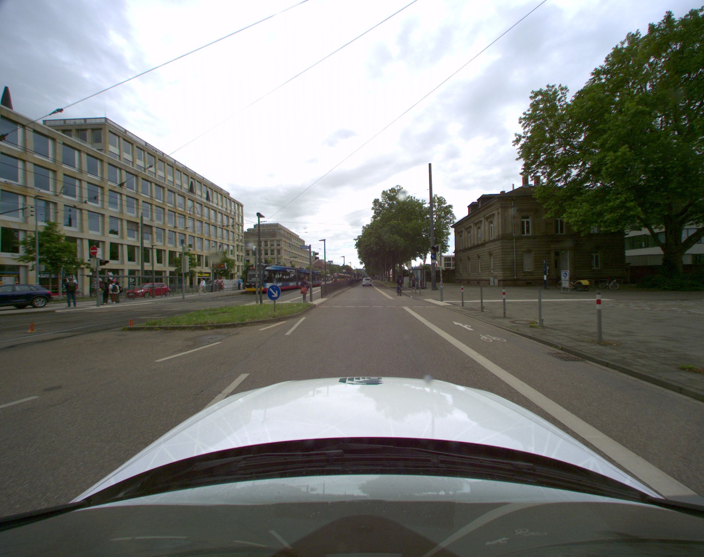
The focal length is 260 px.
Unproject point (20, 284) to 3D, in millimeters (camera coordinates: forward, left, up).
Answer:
(24672, 31491, -677)

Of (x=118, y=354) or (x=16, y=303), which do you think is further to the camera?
(x=16, y=303)

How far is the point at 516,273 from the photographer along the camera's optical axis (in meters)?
28.4

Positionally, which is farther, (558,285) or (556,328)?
(558,285)

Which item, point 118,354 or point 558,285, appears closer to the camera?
point 118,354

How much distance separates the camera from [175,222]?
5011 cm

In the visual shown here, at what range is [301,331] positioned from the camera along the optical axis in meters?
7.57

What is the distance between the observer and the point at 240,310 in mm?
10922

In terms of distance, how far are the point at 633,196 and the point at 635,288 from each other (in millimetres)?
8396

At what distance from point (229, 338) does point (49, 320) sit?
1086 centimetres

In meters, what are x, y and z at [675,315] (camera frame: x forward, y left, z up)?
(8.41, -10.18, -1.20)

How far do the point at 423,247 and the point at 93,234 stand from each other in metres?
52.1

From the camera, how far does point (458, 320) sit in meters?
9.09

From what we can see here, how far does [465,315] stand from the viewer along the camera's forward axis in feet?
34.1

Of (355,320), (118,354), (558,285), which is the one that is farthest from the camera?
(558,285)

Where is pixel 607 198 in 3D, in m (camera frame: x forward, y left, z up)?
(19.90, -18.90, 5.86)

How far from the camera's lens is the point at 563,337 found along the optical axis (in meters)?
6.09

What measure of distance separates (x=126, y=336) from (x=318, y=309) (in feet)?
23.1

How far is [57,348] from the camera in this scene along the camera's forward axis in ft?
19.8

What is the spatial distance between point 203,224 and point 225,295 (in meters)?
40.6

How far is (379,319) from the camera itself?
9566 mm

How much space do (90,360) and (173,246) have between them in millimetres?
53810

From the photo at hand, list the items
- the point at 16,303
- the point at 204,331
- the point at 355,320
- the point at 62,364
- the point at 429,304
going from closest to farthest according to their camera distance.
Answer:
the point at 62,364, the point at 204,331, the point at 355,320, the point at 429,304, the point at 16,303
